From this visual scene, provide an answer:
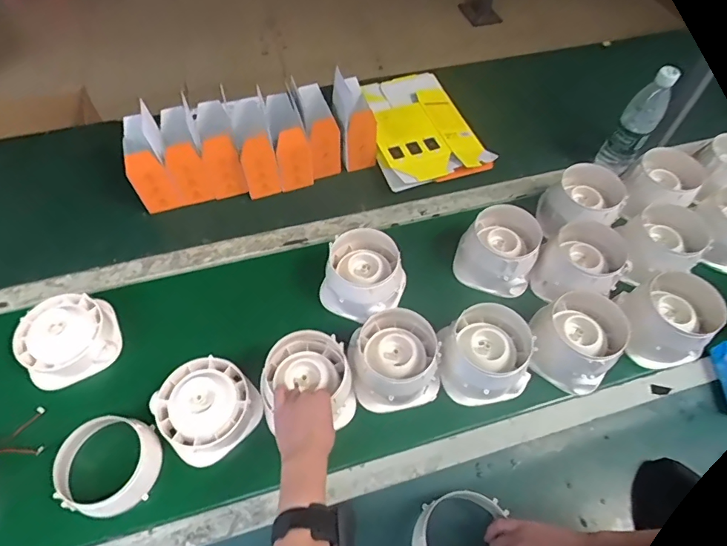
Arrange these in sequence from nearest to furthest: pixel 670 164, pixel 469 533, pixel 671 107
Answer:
pixel 469 533 < pixel 671 107 < pixel 670 164

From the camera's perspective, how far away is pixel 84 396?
0.697 metres

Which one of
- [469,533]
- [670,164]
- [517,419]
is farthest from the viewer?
[670,164]

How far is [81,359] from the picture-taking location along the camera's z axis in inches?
27.11

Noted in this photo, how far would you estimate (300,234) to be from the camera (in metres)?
0.856

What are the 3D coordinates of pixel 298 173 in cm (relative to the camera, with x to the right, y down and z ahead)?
(-12.6, -19.2, 88.5)

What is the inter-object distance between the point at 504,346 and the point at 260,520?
0.419 meters

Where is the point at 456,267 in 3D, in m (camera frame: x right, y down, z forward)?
(0.170, -0.010, 0.831)

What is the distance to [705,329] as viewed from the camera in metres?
0.729

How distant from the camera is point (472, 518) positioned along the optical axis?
60.7 cm

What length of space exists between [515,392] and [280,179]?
0.566 metres

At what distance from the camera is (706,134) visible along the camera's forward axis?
3.250ft

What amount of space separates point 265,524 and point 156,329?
352 mm

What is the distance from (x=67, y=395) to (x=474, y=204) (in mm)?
770

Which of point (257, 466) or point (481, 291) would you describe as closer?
point (257, 466)

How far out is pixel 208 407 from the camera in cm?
64.1

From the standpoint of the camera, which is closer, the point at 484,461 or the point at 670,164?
the point at 484,461

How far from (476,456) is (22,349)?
695mm

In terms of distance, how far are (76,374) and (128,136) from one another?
419mm

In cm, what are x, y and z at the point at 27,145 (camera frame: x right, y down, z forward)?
(-69.9, -26.6, 94.7)

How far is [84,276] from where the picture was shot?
0.794 m

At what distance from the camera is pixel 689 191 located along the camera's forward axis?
79.8 centimetres

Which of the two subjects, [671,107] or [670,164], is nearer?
[671,107]
